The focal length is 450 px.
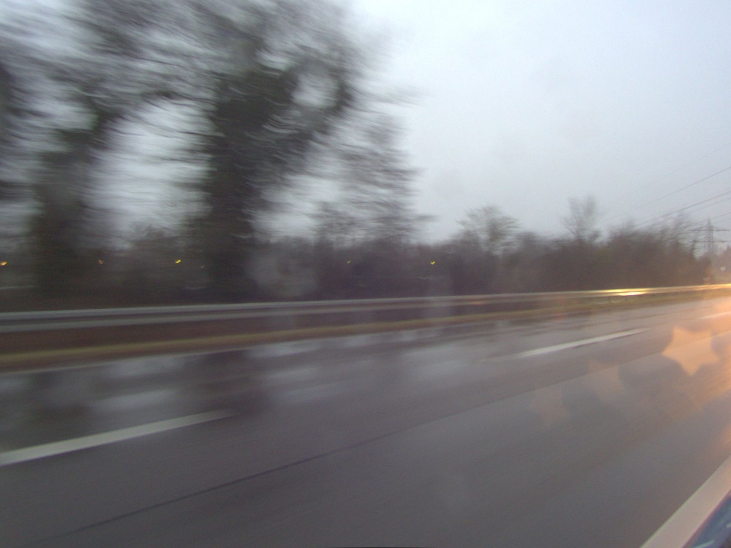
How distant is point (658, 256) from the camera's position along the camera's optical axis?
140ft

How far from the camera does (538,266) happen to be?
38.3 meters

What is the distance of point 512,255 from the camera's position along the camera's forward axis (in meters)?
38.6

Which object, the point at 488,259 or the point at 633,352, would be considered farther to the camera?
the point at 488,259

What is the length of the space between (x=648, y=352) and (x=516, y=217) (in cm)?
3749

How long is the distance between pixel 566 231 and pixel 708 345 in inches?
1253

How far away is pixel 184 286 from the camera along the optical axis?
1352 inches

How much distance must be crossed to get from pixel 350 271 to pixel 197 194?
16859 millimetres

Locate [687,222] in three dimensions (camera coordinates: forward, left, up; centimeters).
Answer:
(4971, -3626, 558)

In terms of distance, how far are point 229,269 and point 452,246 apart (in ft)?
80.4

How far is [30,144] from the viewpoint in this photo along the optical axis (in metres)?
20.7

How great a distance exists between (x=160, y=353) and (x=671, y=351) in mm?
9490

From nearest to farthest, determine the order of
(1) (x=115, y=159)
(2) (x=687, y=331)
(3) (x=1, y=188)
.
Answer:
(2) (x=687, y=331) → (1) (x=115, y=159) → (3) (x=1, y=188)

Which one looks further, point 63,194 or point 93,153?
point 93,153

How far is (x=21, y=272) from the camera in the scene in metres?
20.2

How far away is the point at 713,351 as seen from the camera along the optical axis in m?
8.23

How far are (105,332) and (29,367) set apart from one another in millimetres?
6090

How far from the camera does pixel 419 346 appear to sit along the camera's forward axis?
13559 mm

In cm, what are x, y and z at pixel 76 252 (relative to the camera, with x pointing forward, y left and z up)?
(1834, 1141, 82)

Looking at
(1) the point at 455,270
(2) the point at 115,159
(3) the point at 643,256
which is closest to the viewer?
(2) the point at 115,159

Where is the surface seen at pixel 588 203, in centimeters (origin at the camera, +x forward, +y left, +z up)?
(3979, -1999, 610)

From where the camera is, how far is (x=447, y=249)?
3982 centimetres

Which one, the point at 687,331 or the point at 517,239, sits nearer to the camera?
the point at 687,331
